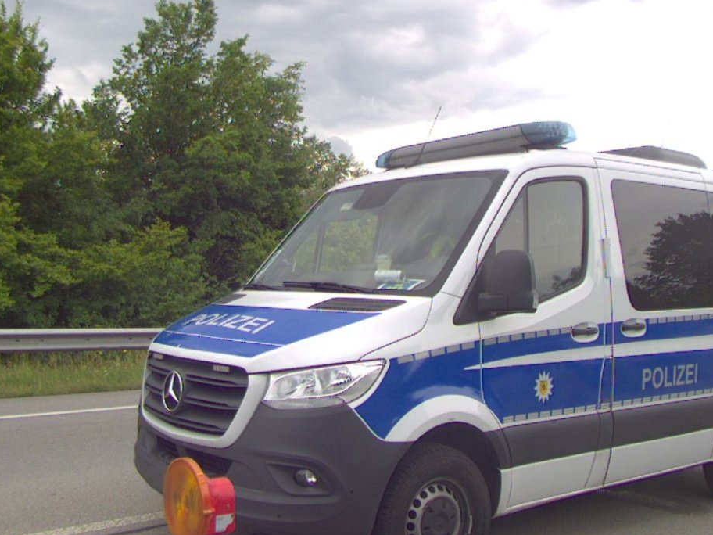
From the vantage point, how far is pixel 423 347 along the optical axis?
3825 mm

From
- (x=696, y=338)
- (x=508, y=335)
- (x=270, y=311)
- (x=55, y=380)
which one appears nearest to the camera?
(x=270, y=311)

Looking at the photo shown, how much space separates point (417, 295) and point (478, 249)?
0.54m

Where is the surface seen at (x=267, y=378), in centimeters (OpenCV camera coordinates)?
(-42, 50, 358)

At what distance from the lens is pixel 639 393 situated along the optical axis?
16.7 feet

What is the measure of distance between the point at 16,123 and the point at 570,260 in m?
14.6

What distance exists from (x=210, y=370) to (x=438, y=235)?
2543mm

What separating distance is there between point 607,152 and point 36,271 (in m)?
11.3

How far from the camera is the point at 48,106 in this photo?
1695cm

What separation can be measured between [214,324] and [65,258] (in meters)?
12.6

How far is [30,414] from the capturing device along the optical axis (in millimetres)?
7608

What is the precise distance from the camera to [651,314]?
5191mm

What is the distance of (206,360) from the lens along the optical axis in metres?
3.75

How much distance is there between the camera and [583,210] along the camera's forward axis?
476cm

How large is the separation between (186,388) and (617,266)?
9.21ft

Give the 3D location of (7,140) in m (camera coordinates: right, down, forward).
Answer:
(-7.56, -2.65, 15.87)

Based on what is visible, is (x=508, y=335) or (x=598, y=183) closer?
(x=508, y=335)

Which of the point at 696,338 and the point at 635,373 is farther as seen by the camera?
the point at 696,338

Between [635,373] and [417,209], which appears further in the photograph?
[417,209]

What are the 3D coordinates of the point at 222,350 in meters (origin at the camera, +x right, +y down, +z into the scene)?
(-0.65, 0.39, 3.67)

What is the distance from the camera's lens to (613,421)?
4871mm

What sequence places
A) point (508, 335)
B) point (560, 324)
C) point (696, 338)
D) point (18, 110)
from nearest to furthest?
point (508, 335), point (560, 324), point (696, 338), point (18, 110)

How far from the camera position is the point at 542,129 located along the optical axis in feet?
15.8
